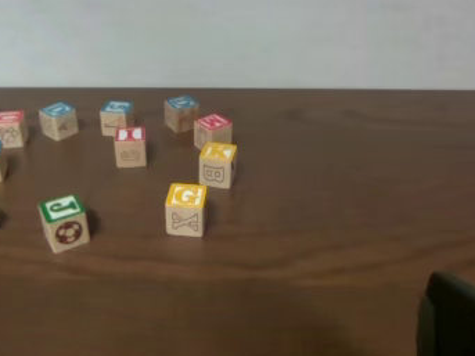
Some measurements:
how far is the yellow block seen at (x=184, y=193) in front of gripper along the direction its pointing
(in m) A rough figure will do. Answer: 0.24 meters.
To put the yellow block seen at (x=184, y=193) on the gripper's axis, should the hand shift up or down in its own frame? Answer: Down.
